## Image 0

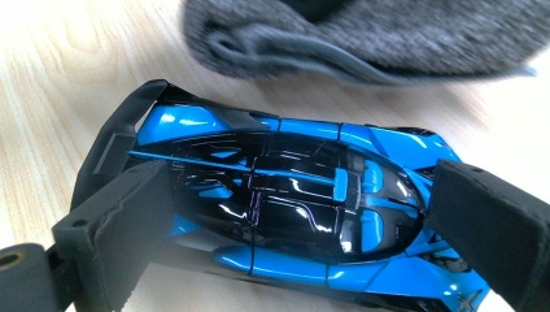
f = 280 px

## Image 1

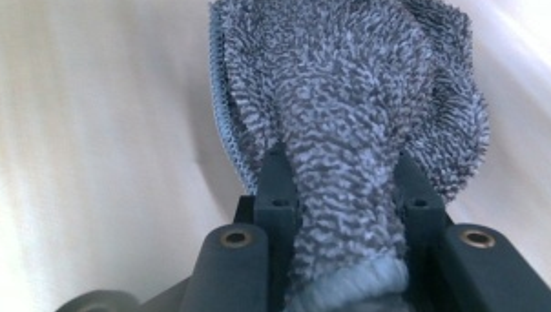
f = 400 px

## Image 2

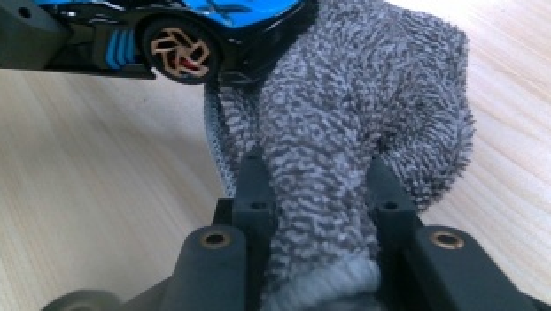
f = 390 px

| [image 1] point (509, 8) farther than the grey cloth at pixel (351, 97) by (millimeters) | 106 |
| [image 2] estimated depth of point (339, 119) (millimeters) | 86 |
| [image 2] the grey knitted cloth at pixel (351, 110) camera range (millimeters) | 88 |
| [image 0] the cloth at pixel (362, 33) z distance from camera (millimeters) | 104 |
